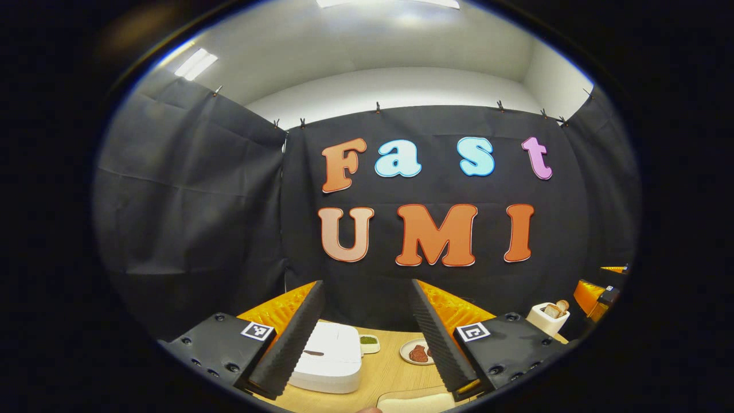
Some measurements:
What's the distance from my viewpoint to the spot at (235, 140)? Roughly is fine.
0.80 m or so.

Which is closer to where the photo was taken from, the spot at (246, 184) or the spot at (512, 151)?
The nearer one is the spot at (512, 151).

Please tell me the depth of the spot at (309, 215) as seen from the camera. Roughly is fine.
Maybe 1.06 m.

How far off is the spot at (295, 127) from whoever took this picture? Roughly is fine.
About 1.30 m.

Depth of the spot at (446, 175) from the viewer? Roughly is fine.
Somewhere near 0.79 m.

